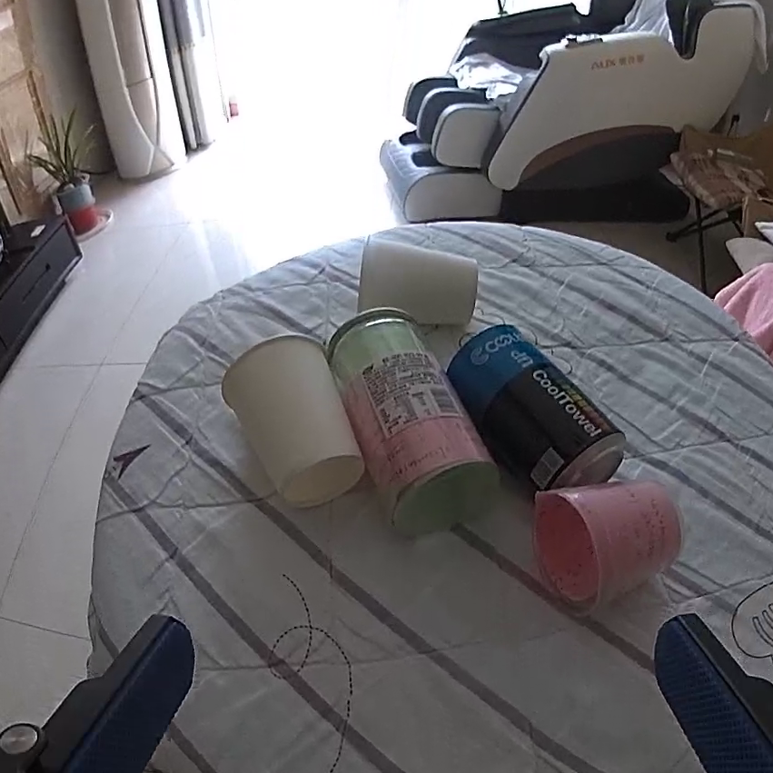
Of the pink cup at (601, 539) and the white paper cup at (278, 387), which sits deeper in the scene?
1. the pink cup 2. the white paper cup

2. the white paper cup

Work out whether the blue-black can or the striped cloth at (434, 743) is the more distant one.
1. the blue-black can 2. the striped cloth

1. the blue-black can

how long is the white paper cup at (278, 387)
1. 395 mm 2. 772 mm 3. 103 mm 4. 202 mm

3. 103 mm

Does the white paper cup at (278, 387) surpass 90 mm in width?
1. Yes 2. No

2. No

